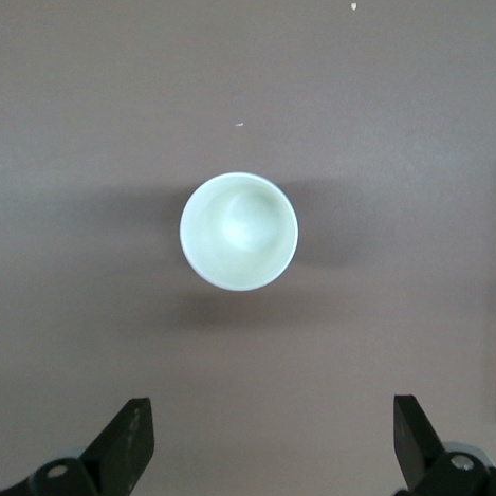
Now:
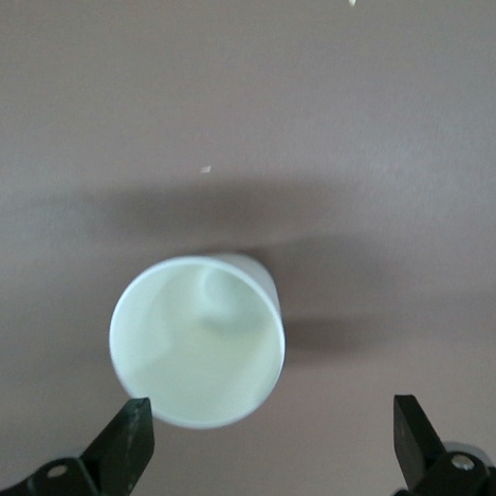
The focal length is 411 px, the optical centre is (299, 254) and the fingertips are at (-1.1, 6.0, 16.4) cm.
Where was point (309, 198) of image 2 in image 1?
[315, 150]
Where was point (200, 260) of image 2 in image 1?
[245, 175]
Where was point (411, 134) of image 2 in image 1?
[391, 107]
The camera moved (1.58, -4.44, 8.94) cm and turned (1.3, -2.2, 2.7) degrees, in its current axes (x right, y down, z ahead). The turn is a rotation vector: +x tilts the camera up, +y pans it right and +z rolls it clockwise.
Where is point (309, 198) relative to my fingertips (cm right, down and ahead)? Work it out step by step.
In image 1: (315, 150)
Lens distortion: small
Without the rotation = (315, 150) rotated by (-1.3, 2.2, -2.7) degrees = (326, 159)
Disparity in y = 159 − 198 = -39 px
Pixels from centre = 159 − 254 = -95 px
Depth = (focal length × move down − pixels from centre × move ahead) ÷ disparity = (411 × (-4.44) − (-95) × 8.94) ÷ (-39) = (-1824.84 − (-849.3)) ÷ (-39) = -975.54 ÷ (-39) = 25.0 cm
Right of the camera = (x − centre x) × depth ÷ focal length = (309 − 299) × 25.0 ÷ 411 = 0.6 cm
Down from the camera = (y − centre y) × depth ÷ focal length = (198 − 254) × 25.0 ÷ 411 = -3.4 cm
Offset = (right, down, depth) − fingertips = (0.6, -3.4, 25.0) − (-1.1, 6.0, 16.4) = (1.7, -9.4, 8.6) cm
Between the fingers? no
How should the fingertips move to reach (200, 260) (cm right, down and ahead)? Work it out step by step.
In image 1: (245, 175)
Lens distortion: small
Without the rotation = (245, 175) rotated by (-1.3, 2.2, -2.7) degrees = (258, 187)
Disparity in y = 187 − 260 = -73 px
Pixels from centre = 187 − 254 = -67 px
Depth = (focal length × move down − pixels from centre × move ahead) ÷ disparity = (411 × (-4.44) − (-67) × 8.94) ÷ (-73) = (-1824.84 − (-598.98)) ÷ (-73) = -1225.86 ÷ (-73) = 16.8 cm
Right of the camera = (x − centre x) × depth ÷ focal length = (200 − 299) × 16.8 ÷ 411 = -4.0 cm
Down from the camera = (y − centre y) × depth ÷ focal length = (260 − 254) × 16.8 ÷ 411 = 0.2 cm
Offset = (right, down, depth) − fingertips = (-4.0, 0.2, 16.8) − (-1.1, 6.0, 16.4) = (-2.9, -5.8, 0.4) cm
Between the fingers? no
